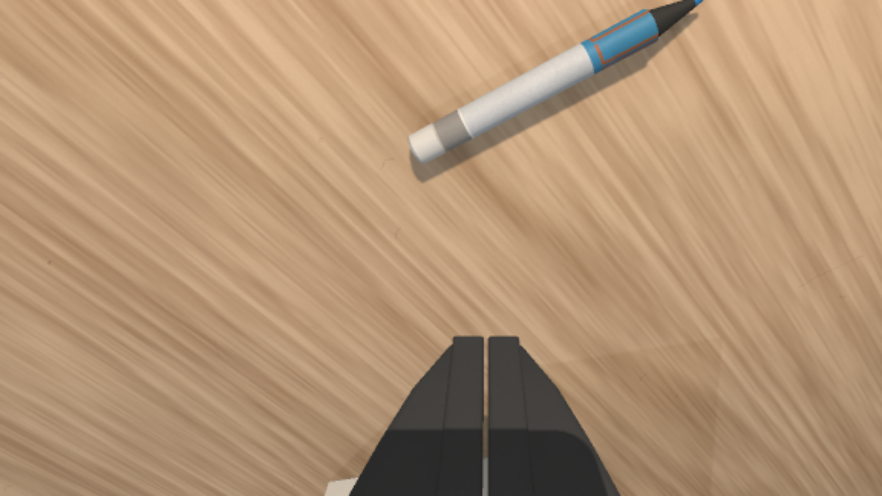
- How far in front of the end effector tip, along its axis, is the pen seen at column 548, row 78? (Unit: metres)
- Looks like 0.064 metres.
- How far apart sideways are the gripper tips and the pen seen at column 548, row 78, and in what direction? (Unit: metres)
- Around 0.020 metres right.
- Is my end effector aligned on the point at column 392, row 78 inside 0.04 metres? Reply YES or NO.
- NO
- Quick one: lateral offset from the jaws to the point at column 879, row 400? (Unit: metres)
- Best guess: 0.191 metres right.
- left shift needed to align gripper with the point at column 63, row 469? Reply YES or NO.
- YES
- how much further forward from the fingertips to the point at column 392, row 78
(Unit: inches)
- 2.8 inches from the fingertips.
